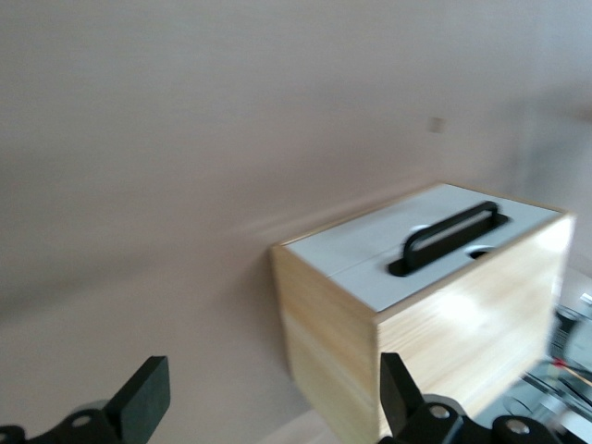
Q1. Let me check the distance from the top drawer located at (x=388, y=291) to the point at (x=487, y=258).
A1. 0.123 m

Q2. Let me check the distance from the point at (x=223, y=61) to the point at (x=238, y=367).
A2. 0.400 m

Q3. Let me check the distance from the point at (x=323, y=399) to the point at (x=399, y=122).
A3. 0.402 m

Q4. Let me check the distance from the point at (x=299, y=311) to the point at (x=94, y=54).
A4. 0.339 m

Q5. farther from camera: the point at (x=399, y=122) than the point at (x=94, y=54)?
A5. yes

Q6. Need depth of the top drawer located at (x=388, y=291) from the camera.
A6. 0.349 m

